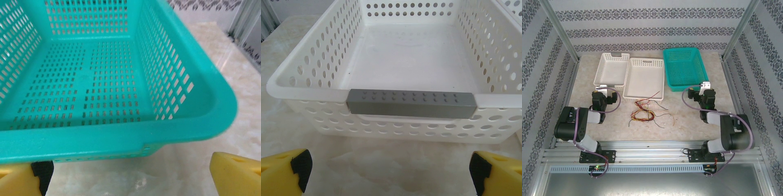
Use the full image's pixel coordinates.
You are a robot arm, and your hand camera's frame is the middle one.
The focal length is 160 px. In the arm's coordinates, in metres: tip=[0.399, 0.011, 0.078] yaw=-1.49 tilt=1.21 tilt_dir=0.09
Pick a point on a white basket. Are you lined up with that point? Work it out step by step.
White basket: at (310, 94)
Spot straight below the gripper: (391, 188)
Offset right in the picture ≈ -0.055 m
Offset up in the picture ≈ 0.038 m
Picture right, in the arm's axes = (cos(yaw), sin(yaw)) = (cos(-1.49), sin(-1.49)) = (0.081, -0.997)
Picture up, in the arm's axes = (-sin(yaw), cos(yaw)) = (0.997, 0.081)
Move = offset right * picture right + offset up * picture up = -0.055 * (0.081, -0.997) + 0.038 * (0.997, 0.081) = (0.033, 0.058) m
Target = tip + move = (0.399, 0.011) + (0.033, 0.058) = (0.432, 0.069) m
Length of the move = sqrt(0.033^2 + 0.058^2) = 0.067 m
Lined up (within 0.02 m)? 0.067 >= 0.02, so no
